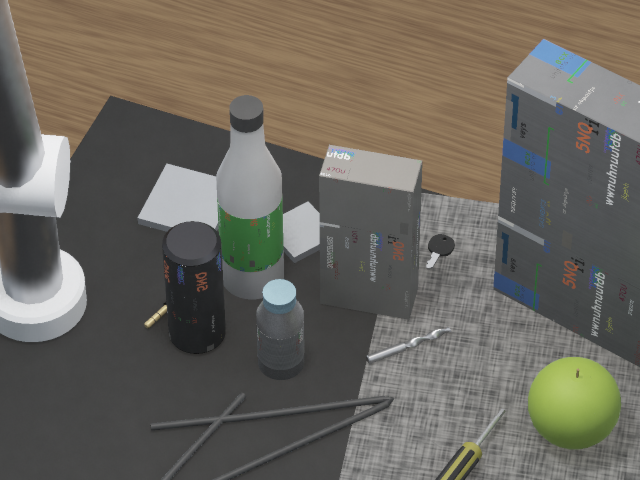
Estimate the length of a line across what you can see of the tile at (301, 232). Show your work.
Actual span ~ 3.5 cm
Endpoints: (283, 232), (319, 232)
Span in pixels = 319 - 283 = 36 px
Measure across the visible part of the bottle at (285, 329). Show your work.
Actual span ~ 4.2 cm
Endpoints: (257, 329), (303, 329)
Span in pixels = 303 - 257 = 46 px
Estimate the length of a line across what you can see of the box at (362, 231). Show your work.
Actual span ~ 9.0 cm
Endpoints: (320, 230), (419, 234)
Span in pixels = sqrt((419 - 320)**2 + (234 - 230)**2) = 99 px
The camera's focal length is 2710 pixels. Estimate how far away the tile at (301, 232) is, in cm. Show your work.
Distance from the camera = focal length * actual span / span in pixels = 2710 * 3.5 / 36 = 263.5 cm
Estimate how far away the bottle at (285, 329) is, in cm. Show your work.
Distance from the camera = focal length * actual span / span in pixels = 2710 * 4.2 / 46 = 247.4 cm
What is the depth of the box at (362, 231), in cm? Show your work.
Distance from the camera = focal length * actual span / span in pixels = 2710 * 9.0 / 99 = 246.4 cm
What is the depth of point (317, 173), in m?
2.66
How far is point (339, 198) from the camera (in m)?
2.43
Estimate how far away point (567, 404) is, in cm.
238.1
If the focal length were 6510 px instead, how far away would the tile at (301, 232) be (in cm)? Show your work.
Distance from the camera = focal length * actual span / span in pixels = 6510 * 3.5 / 36 = 632.9 cm
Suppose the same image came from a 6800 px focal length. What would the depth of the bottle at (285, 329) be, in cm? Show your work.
Distance from the camera = focal length * actual span / span in pixels = 6800 * 4.2 / 46 = 620.9 cm
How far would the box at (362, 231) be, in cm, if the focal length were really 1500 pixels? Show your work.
Distance from the camera = focal length * actual span / span in pixels = 1500 * 9.0 / 99 = 136.4 cm
